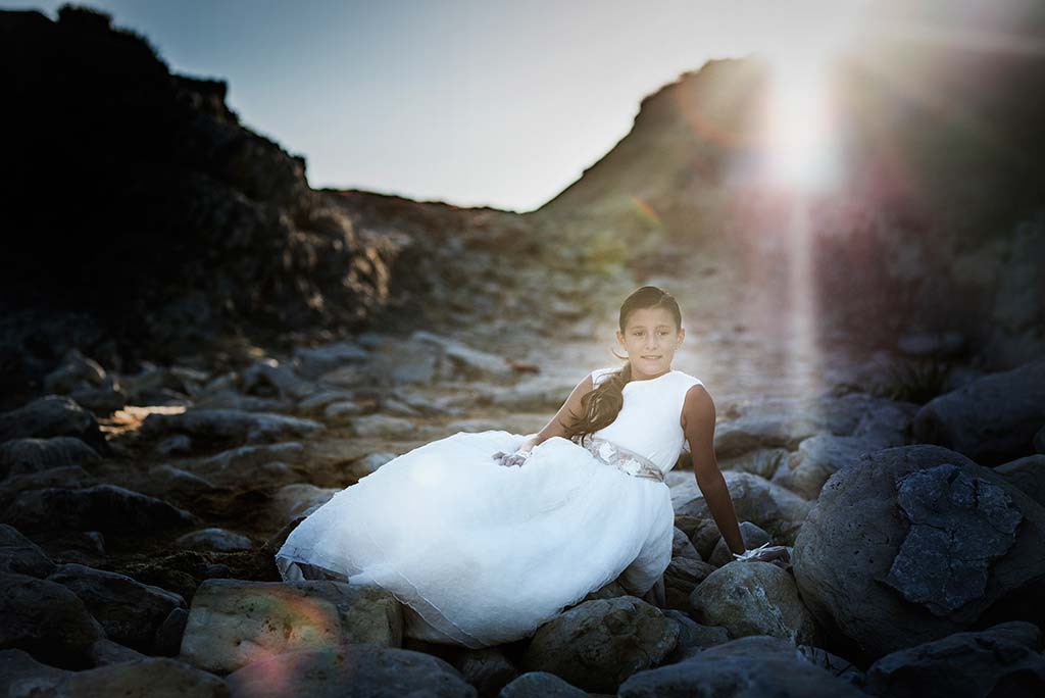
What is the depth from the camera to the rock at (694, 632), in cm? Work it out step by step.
Edges: (665, 612), (730, 639)
Real size across the line of sight ≈ 25.3 cm
Size in pixels = sqrt((730 - 665)^2 + (639 - 612)^2) = 70 px
Focal length ≈ 650 px
Depth = focal length * real size / size in pixels = 650 * 25.3 / 70 = 234.9 cm
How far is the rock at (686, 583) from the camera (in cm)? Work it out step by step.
Edges: (700, 560), (667, 607)
Real size across the line of sight ≈ 25.7 cm
Size in pixels = sqrt((700 - 667)^2 + (607 - 560)^2) = 57 px
Depth = focal length * real size / size in pixels = 650 * 25.7 / 57 = 293.1 cm
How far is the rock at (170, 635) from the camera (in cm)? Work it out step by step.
Edges: (177, 607), (165, 656)
Real size across the line of sight ≈ 17.1 cm
Size in pixels = sqrt((177 - 165)^2 + (656 - 607)^2) = 50 px
Depth = focal length * real size / size in pixels = 650 * 17.1 / 50 = 222.3 cm
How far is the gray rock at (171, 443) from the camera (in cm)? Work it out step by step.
Edges: (154, 448), (192, 442)
Real size across the line of sight ≈ 33.4 cm
Size in pixels = sqrt((192 - 154)^2 + (448 - 442)^2) = 38 px
Depth = focal length * real size / size in pixels = 650 * 33.4 / 38 = 571.3 cm
